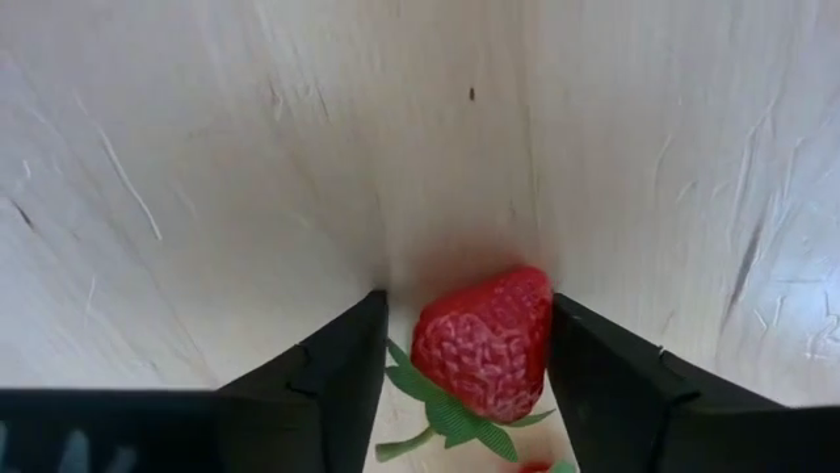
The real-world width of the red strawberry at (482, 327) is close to 3.0 cm.
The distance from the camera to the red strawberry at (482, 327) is 9.3 cm.
